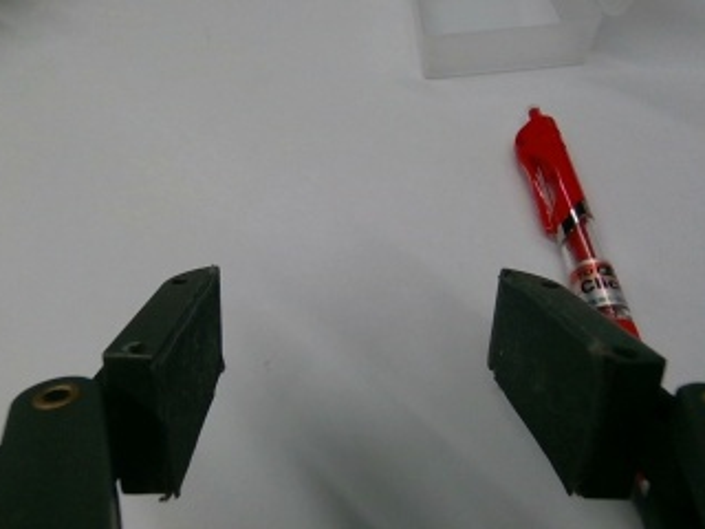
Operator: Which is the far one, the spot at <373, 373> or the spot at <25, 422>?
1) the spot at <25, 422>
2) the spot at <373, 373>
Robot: 2
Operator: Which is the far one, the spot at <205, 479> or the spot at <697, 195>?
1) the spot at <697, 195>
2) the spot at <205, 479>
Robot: 1
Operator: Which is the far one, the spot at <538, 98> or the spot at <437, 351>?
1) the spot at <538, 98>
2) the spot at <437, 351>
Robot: 1
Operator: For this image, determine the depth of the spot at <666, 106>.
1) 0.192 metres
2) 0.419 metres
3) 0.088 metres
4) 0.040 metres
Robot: 1
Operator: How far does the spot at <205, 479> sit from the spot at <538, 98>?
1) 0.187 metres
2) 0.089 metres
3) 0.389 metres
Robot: 1
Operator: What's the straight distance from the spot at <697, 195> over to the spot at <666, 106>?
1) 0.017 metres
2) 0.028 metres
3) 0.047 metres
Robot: 3
